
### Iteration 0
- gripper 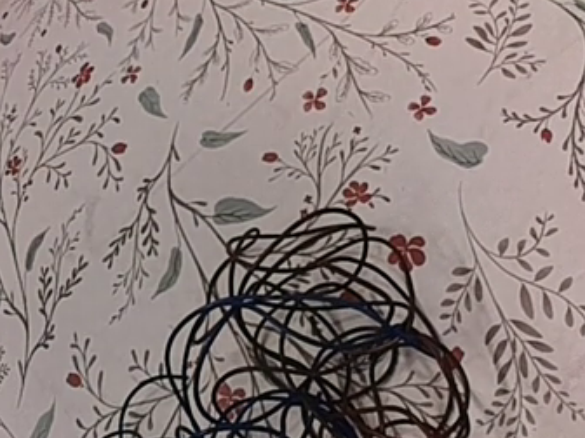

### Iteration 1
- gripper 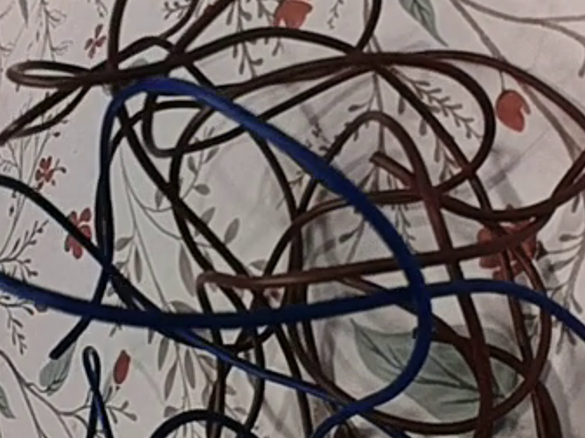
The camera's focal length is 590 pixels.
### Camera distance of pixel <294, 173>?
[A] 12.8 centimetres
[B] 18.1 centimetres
[A]

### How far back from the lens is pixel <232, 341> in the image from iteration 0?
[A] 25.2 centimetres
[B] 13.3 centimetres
[A]

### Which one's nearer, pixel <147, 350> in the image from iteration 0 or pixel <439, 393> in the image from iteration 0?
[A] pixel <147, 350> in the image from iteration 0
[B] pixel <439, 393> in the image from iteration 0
[B]

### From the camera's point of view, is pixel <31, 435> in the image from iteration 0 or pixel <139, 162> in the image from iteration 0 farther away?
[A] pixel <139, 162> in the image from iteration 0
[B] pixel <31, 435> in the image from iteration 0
[A]

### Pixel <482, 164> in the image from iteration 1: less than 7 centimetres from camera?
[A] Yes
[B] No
[B]

